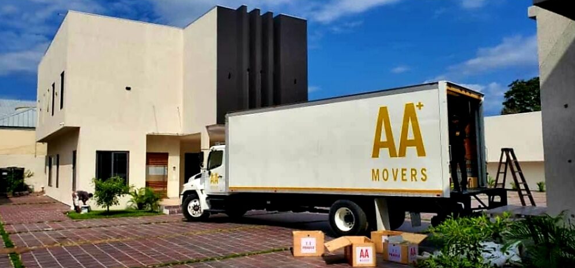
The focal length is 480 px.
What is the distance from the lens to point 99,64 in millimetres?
18229

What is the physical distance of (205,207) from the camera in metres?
14.3

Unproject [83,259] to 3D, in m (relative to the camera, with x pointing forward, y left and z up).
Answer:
(8.61, 3.70, -2.27)

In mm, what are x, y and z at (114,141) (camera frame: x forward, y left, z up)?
(18319, 6644, -300)

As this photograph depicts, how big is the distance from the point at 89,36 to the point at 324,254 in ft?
45.0

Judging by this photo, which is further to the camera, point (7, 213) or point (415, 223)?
point (7, 213)

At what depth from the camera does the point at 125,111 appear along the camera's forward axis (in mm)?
18605

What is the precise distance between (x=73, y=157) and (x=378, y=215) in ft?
46.4

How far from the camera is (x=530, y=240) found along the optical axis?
6004mm

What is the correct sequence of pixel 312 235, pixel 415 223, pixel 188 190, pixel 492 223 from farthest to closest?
pixel 188 190, pixel 415 223, pixel 312 235, pixel 492 223

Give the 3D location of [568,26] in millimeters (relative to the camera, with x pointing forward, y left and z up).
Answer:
(7154, -4195, 1611)

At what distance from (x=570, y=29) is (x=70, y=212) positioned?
1642 centimetres

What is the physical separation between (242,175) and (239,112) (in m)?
1.70

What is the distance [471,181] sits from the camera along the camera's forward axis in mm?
10694

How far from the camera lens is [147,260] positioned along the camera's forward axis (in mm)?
8386

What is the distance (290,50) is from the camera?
64.1 ft

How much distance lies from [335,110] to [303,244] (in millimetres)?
3467

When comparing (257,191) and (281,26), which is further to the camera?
(281,26)

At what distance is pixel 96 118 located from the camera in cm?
1805

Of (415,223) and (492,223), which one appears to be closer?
(492,223)

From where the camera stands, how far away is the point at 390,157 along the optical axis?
980cm

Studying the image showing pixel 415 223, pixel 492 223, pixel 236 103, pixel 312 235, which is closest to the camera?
pixel 492 223

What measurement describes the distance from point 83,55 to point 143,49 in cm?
226
